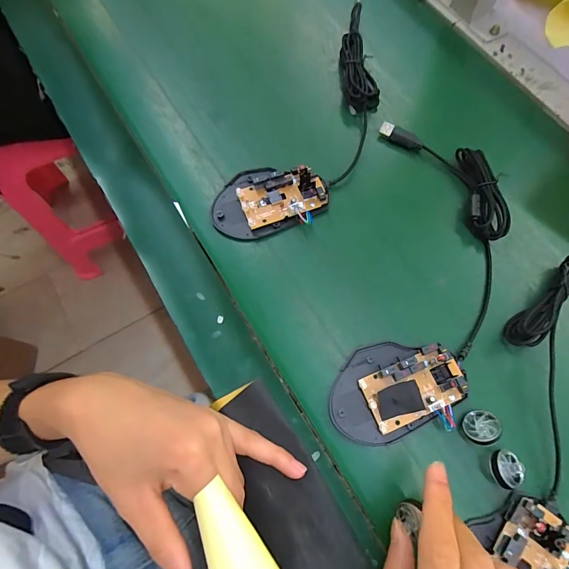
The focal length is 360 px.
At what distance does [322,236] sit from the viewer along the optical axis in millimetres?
337

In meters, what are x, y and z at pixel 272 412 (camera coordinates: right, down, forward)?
(-0.008, 0.100, 0.270)

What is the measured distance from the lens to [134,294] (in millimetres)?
1138

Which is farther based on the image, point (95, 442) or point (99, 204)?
point (99, 204)

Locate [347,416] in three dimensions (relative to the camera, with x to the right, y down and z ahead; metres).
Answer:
(0.050, 0.104, 0.268)

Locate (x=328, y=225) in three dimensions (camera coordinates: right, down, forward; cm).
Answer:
(4.4, -5.5, 34.1)

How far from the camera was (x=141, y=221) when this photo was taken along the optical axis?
1.150 ft

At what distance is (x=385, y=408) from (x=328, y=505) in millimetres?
79

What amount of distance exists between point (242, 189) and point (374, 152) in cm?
14.4

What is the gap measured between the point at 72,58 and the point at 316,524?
0.56 metres

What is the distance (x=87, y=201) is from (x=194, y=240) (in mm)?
1308

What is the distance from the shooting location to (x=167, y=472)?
20.9 centimetres

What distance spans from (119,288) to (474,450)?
1117mm

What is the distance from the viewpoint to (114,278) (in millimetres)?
1168

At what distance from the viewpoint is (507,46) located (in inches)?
16.22

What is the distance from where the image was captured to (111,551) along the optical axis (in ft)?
1.07

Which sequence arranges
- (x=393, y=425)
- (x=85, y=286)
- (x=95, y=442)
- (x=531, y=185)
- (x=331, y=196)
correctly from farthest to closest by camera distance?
(x=85, y=286)
(x=531, y=185)
(x=331, y=196)
(x=393, y=425)
(x=95, y=442)

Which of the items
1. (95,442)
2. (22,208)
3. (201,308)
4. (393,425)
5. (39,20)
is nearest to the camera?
(95,442)

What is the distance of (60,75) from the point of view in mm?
440

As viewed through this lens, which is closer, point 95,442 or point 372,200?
point 95,442

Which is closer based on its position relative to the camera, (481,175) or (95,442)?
(95,442)

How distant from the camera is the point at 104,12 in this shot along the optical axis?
58.7 cm
